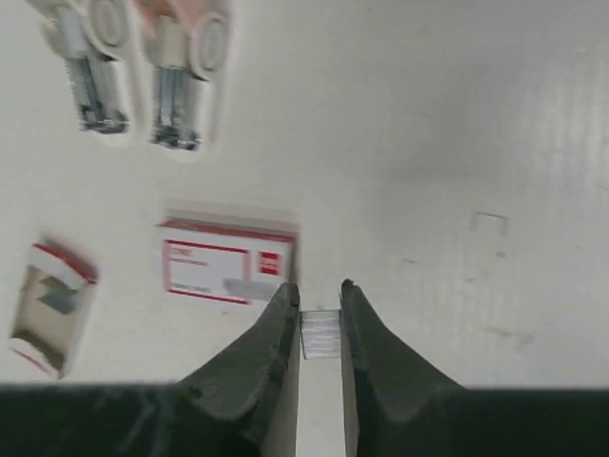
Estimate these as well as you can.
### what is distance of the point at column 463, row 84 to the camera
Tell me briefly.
About 19.5 centimetres from the camera.

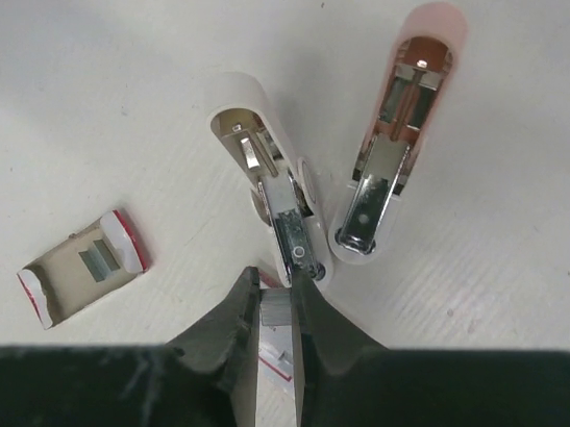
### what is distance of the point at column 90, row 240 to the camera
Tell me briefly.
About 22.5 centimetres from the camera.

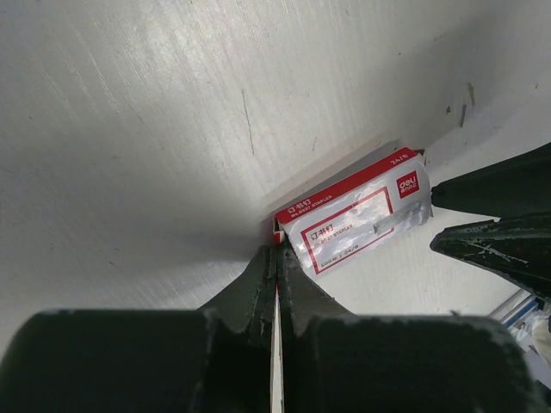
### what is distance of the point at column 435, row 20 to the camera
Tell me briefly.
About 13.8 centimetres from the camera.

